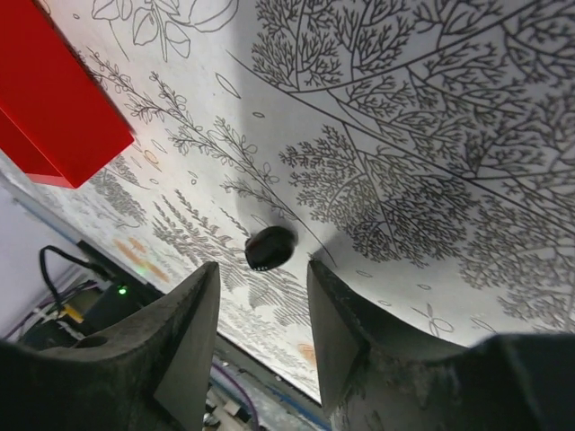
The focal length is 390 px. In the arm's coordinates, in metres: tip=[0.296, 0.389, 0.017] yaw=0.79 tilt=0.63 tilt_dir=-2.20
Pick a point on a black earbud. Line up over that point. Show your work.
Black earbud: at (269, 251)
Going straight down, the gripper lands at: (263, 267)
Gap right in the picture ~ 0.001 m
Gap up in the picture ~ 0.011 m
Picture right, in the arm's axes = (cos(yaw), sin(yaw)) = (cos(0.79), sin(0.79)) = (0.704, 0.710)
Picture up, in the arm's axes = (-sin(yaw), cos(yaw)) = (-0.710, 0.704)
Move = gap right * picture right + gap up * picture up = 0.001 * (0.704, 0.710) + 0.011 * (-0.710, 0.704) = (-0.007, 0.008) m
Goal = tip + move = (0.296, 0.389) + (-0.007, 0.008) = (0.289, 0.397) m
Distance to move = sqrt((-0.007)**2 + 0.008**2) = 0.011 m
Lined up before moving (within 0.02 m)? 0.011 < 0.02, so yes
